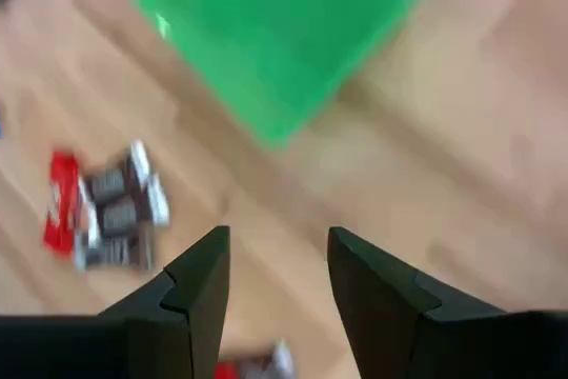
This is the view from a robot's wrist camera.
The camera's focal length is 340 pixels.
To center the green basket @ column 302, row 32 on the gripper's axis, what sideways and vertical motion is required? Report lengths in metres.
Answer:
0.013 right, 0.068 up
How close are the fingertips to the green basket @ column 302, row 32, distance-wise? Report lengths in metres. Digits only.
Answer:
0.119
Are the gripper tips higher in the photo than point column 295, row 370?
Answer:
yes
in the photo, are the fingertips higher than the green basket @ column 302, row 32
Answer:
no
